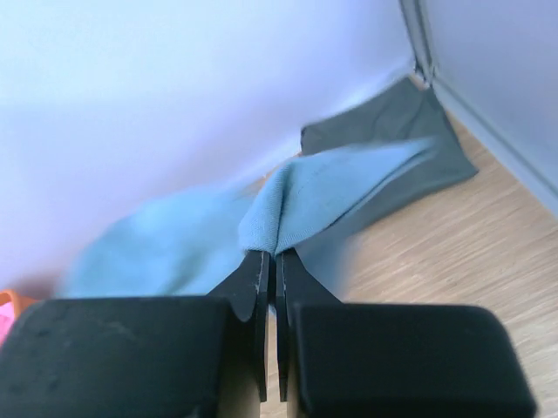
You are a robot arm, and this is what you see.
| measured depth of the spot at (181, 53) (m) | 0.480 |
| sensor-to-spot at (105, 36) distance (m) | 0.431 |
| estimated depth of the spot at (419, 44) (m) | 0.584 |
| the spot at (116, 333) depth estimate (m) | 0.033 |
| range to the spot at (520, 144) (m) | 0.464 |
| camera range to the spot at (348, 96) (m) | 0.641 |
